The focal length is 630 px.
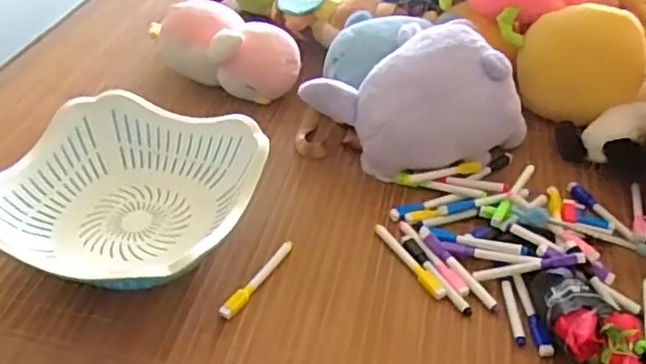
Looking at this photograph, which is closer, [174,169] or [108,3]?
[174,169]

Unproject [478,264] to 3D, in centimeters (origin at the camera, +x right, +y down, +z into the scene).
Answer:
(16.7, 8.9, 67.5)

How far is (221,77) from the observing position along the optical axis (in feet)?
2.90

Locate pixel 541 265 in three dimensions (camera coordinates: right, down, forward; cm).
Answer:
(21.9, 8.4, 63.2)

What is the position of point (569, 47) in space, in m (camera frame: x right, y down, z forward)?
(0.318, -0.173, 0.812)

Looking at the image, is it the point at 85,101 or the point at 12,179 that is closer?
the point at 12,179

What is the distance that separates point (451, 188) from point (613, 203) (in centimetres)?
19.4

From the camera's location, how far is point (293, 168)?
0.80 metres

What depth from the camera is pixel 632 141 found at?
0.77 m

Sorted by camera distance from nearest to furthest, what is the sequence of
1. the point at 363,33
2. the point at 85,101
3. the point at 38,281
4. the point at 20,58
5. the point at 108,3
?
the point at 38,281 < the point at 85,101 < the point at 363,33 < the point at 20,58 < the point at 108,3

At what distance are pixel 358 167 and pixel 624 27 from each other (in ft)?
1.21

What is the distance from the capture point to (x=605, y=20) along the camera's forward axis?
782mm

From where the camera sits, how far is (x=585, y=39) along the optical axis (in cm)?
80.1

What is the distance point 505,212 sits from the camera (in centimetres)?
68.8

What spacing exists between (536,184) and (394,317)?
0.959ft

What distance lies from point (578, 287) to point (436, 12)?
511 mm

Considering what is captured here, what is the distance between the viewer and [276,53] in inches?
33.26

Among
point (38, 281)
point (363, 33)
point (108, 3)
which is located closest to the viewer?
point (38, 281)

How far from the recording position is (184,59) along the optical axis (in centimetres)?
90.5

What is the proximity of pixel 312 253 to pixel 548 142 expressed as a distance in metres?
0.37

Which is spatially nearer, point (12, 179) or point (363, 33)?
point (12, 179)

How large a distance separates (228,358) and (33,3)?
63.71 inches

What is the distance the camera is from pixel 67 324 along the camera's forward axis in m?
0.62
